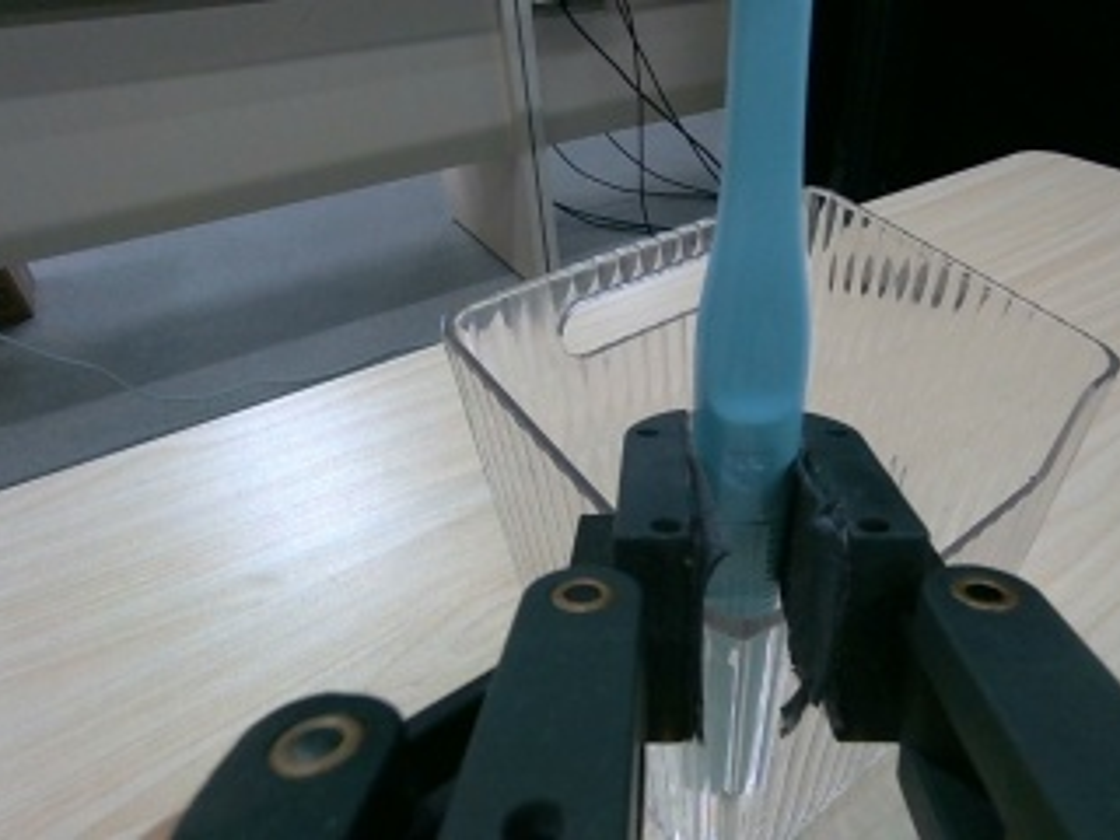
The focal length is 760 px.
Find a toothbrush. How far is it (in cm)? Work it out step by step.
Pixel: (754, 295)
Edge pixels: (697, 396), (802, 397)
Apparent span = sqrt((802 - 697)^2 + (397 - 396)^2) = 105 px
Actual span ≈ 1.2 cm
Distance from the camera = focal length * actual span / apparent span = 760 * 1.2 / 105 = 8.7 cm
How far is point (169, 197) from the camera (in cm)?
127.7
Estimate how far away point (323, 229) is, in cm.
205.2
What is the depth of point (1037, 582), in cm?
24.1
